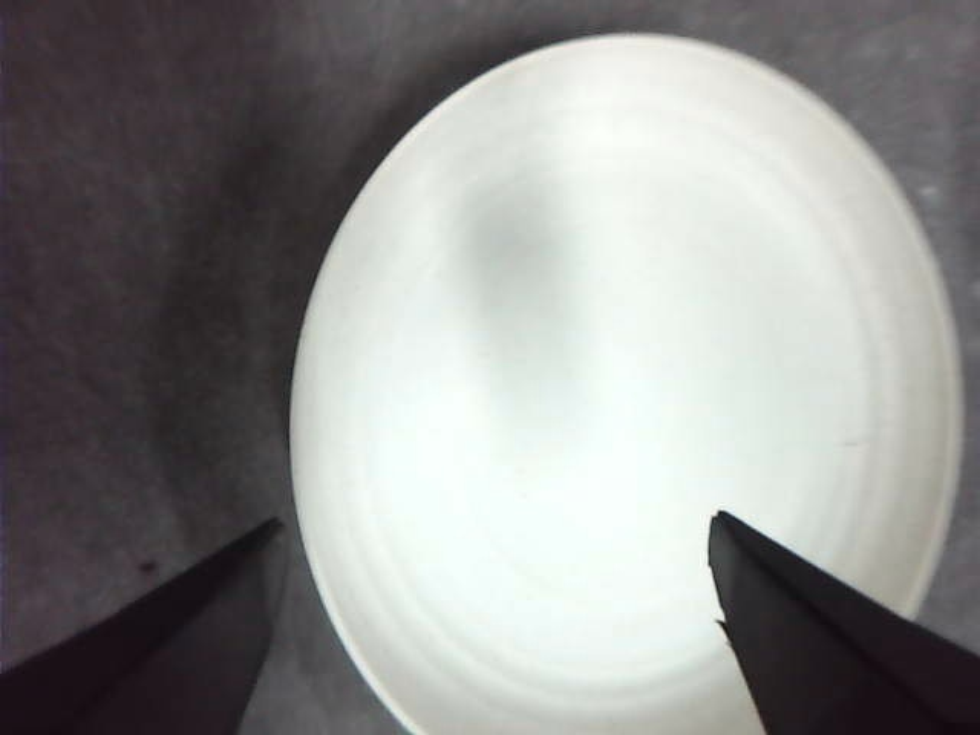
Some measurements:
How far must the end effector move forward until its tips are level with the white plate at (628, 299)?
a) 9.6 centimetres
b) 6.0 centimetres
a) 9.6 centimetres
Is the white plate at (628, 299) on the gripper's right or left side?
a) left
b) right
b) right
